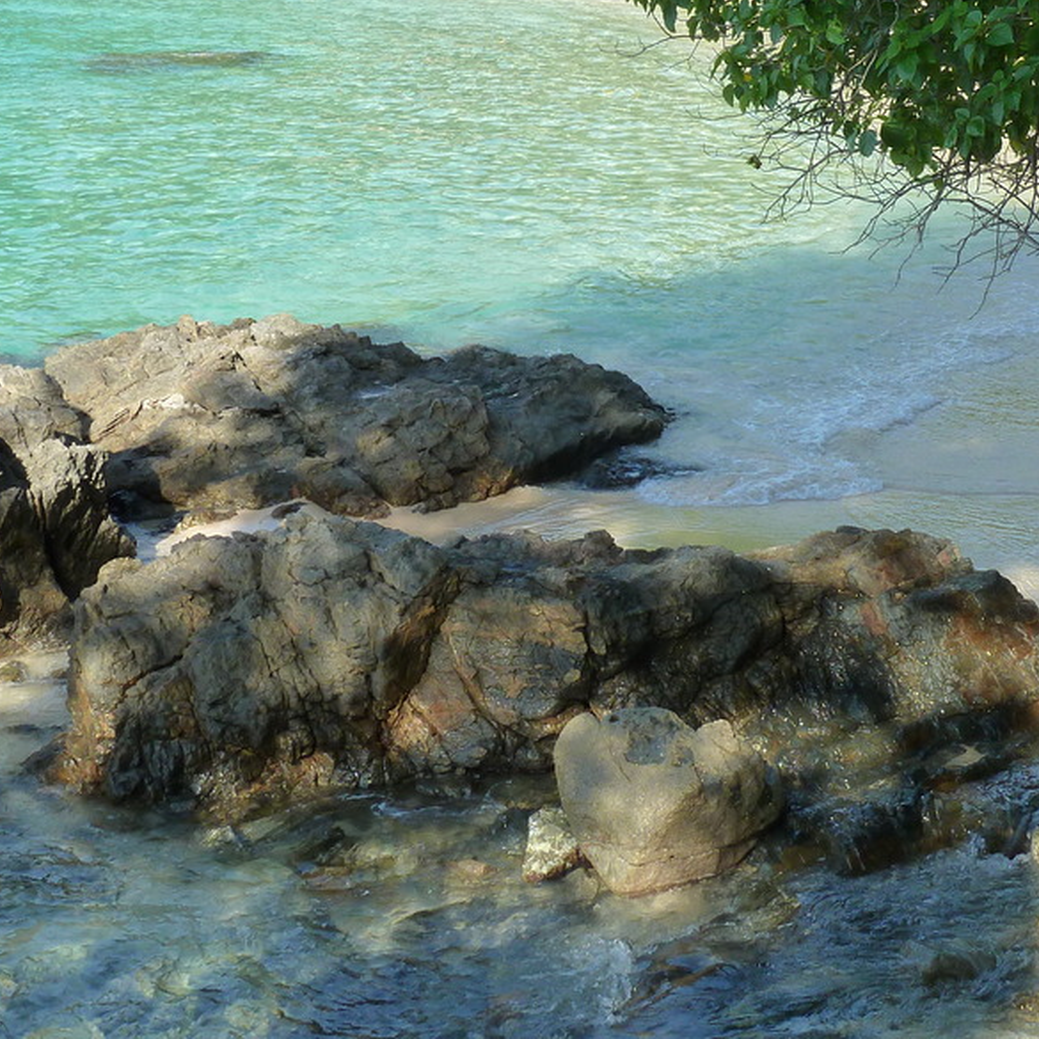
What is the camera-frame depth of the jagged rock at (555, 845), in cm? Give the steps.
Edges: (550, 807), (550, 879)
Real span across the view ≈ 22.6 cm
Apparent span = 879 − 807 = 72 px
Focal length ≈ 1780 px
Distance = focal length × real span ÷ apparent span = 1780 × 22.6 ÷ 72 = 558.7 cm
